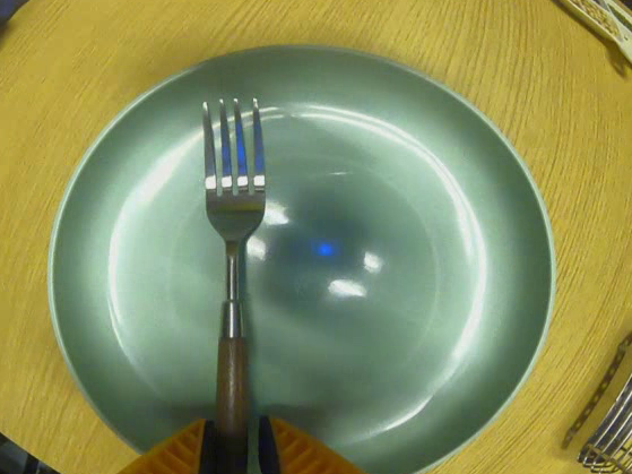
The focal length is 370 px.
- distance from camera to the spot at x=145, y=313: 5.6 in
- 3D distance between the spot at x=405, y=167 and the spot at x=483, y=448: 6.6 in
- depth of the spot at x=37, y=361: 5.7 in
- the spot at x=502, y=125 observed depth: 6.6 in
- camera-to-spot at x=405, y=167 distance: 6.0 in
- the spot at x=37, y=361 → the spot at x=145, y=313 length: 3.2 in
- range to the spot at x=317, y=407: 5.7 in
- lens-to-spot at x=273, y=208 distance: 5.9 in
